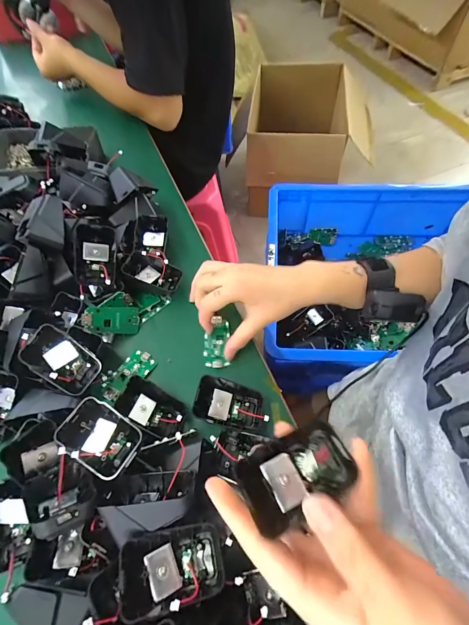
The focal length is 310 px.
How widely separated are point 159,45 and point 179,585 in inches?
26.76

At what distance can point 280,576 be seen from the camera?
164mm

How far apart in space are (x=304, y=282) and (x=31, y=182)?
1.354 feet

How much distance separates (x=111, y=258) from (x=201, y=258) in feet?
0.389

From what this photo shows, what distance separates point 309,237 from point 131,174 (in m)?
0.471

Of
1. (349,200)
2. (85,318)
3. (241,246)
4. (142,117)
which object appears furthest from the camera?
(241,246)

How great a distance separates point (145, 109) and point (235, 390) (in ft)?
1.747

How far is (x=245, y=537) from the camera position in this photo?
0.173 m

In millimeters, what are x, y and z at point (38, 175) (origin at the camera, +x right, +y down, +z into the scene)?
(-299, -209, 471)

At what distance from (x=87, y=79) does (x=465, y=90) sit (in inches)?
93.95

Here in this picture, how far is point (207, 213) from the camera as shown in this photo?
885 mm

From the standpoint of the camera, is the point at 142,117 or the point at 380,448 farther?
the point at 142,117

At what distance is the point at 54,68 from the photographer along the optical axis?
622 mm

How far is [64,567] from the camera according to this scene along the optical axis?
25.1 cm

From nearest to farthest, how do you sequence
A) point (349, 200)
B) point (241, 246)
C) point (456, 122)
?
1. point (349, 200)
2. point (241, 246)
3. point (456, 122)

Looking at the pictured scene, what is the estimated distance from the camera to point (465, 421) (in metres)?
0.245

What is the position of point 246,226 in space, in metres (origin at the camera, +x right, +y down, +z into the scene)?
(0.053, -0.384, 1.374)

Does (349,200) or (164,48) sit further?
(349,200)

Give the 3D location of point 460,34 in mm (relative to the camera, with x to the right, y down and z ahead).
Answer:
(1270, -1564, 1738)

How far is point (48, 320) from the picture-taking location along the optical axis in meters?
0.344

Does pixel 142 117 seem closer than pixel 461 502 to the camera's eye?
No

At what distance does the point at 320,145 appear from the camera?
1124 mm

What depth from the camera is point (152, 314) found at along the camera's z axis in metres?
0.390
